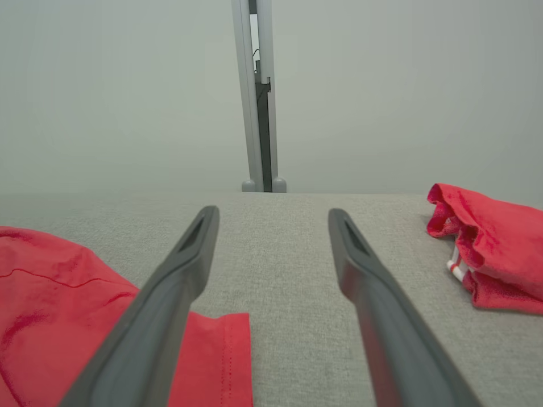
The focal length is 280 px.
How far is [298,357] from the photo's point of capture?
18.9 centimetres

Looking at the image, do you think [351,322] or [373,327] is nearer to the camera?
[373,327]

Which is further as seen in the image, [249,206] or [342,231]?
[249,206]

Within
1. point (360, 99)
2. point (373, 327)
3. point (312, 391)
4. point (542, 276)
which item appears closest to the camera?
point (373, 327)

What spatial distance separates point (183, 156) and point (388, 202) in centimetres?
56.9

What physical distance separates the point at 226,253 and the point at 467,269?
0.222m

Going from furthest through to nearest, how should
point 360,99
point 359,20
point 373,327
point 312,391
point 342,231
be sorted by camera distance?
1. point 360,99
2. point 359,20
3. point 312,391
4. point 342,231
5. point 373,327

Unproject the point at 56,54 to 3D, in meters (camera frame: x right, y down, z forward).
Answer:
(-0.534, -0.369, 0.679)

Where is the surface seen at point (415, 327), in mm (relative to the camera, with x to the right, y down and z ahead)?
(33, 28, 62)

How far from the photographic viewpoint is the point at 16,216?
408 mm

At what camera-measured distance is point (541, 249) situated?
0.220m

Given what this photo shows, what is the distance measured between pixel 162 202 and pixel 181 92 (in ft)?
1.259

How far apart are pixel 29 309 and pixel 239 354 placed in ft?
0.525

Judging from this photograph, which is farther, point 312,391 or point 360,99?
point 360,99

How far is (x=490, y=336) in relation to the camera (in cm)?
19.5

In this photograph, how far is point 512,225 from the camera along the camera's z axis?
24.3 cm

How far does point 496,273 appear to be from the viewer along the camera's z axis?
20.3 cm

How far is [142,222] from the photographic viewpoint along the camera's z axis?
0.362 meters

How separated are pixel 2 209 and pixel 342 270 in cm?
57.2

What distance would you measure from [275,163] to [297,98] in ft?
0.588

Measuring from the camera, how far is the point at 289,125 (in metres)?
0.711

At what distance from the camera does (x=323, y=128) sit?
70.0cm

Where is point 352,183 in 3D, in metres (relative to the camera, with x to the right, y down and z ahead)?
(0.223, -0.056, 0.765)
